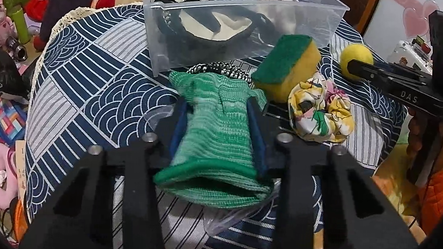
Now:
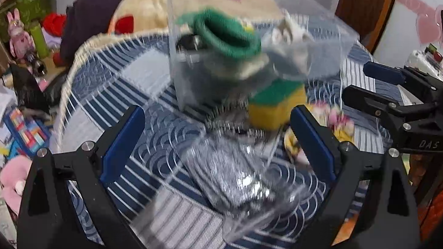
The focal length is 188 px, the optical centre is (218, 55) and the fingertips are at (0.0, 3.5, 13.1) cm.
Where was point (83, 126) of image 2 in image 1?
[51, 97]
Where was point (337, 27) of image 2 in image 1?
[326, 0]
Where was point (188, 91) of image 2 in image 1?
[163, 54]
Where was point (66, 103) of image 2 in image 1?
[37, 76]
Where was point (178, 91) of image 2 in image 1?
[152, 55]
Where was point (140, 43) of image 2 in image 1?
[118, 14]
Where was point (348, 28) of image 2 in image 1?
[337, 1]
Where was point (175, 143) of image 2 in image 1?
[147, 109]
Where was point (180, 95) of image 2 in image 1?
[155, 59]
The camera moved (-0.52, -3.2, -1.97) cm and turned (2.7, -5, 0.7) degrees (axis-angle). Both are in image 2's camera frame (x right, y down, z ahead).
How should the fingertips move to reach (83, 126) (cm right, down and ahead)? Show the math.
Same point in image 1: (51, 97)
Lens distortion: too large to triangulate
Depth by eye ≈ 16.7 cm
Right of the camera ≈ -15.9 cm
Down from the camera ≈ 8.4 cm
Offset = (right, down, depth) − fingertips = (-15.9, 8.4, 16.7) − (0.0, 3.5, 13.1) = (-15.9, 4.9, 3.6) cm
If I closed now, would that point be between the fingertips? no
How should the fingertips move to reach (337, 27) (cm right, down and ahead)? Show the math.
Same point in image 1: (326, 0)
Lens distortion: too large to triangulate
Depth by eye ≈ 25.5 cm
Right of the camera ≈ 19.1 cm
Down from the camera ≈ -4.5 cm
Offset = (right, down, depth) − fingertips = (19.1, -4.5, 25.5) − (0.0, 3.5, 13.1) = (19.1, -8.0, 12.4) cm
If I closed now, would that point be between the fingertips? no
